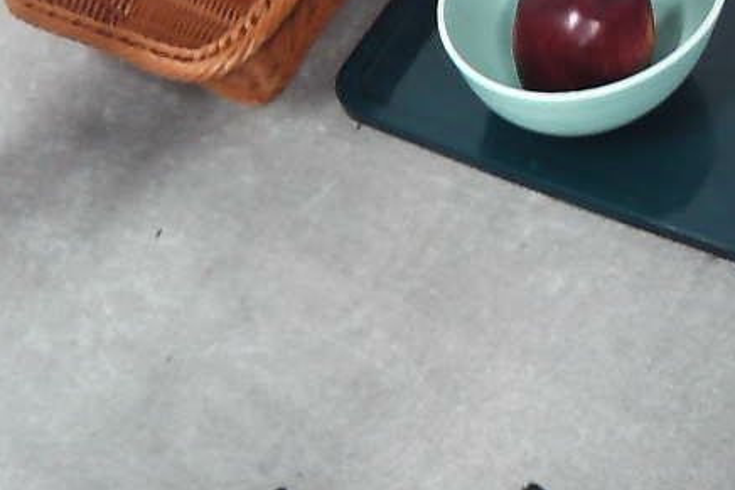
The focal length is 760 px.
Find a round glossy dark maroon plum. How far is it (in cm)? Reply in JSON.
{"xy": [582, 24], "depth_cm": 31.5}
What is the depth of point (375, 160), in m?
0.392
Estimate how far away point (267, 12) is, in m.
0.368
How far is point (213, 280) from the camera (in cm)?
38.9
